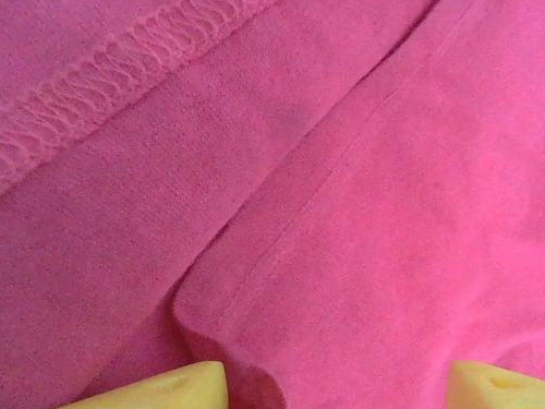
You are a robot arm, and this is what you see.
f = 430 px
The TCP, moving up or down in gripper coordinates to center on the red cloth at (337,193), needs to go 3 cm up.
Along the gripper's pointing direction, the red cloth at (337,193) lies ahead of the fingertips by 4 cm.
